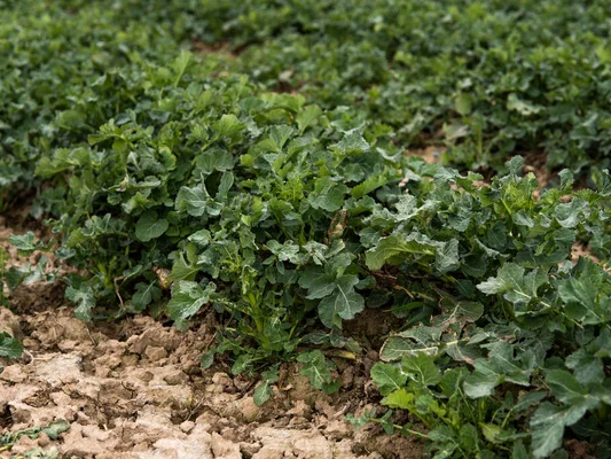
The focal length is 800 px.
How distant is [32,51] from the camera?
18.3 ft

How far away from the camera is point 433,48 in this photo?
230 inches

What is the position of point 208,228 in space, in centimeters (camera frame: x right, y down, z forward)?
(-43, 0, 351)

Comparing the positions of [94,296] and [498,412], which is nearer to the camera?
[498,412]

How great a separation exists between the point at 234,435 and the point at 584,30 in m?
4.50

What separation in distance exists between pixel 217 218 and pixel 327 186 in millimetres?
529

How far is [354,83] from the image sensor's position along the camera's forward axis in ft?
18.7

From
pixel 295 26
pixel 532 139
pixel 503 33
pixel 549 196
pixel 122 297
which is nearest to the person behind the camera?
pixel 549 196

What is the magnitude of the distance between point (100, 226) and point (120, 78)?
1234 mm

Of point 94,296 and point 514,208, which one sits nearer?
point 514,208

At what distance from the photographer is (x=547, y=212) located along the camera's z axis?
302 centimetres

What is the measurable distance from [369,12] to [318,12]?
0.46m

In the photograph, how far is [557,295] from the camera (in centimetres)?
271

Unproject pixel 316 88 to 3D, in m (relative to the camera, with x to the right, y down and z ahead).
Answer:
(0.08, -0.94, 5.32)

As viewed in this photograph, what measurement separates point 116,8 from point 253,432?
5520mm

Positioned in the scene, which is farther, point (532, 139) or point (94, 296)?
point (532, 139)

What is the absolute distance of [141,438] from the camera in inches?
111

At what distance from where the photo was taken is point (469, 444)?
2517mm

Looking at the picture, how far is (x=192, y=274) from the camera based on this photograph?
3.19 m

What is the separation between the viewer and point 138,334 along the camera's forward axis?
345 cm

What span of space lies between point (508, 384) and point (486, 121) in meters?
2.58

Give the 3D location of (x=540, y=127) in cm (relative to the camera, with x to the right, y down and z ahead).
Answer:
(144, -62, 486)

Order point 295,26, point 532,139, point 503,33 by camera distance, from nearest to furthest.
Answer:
point 532,139
point 503,33
point 295,26
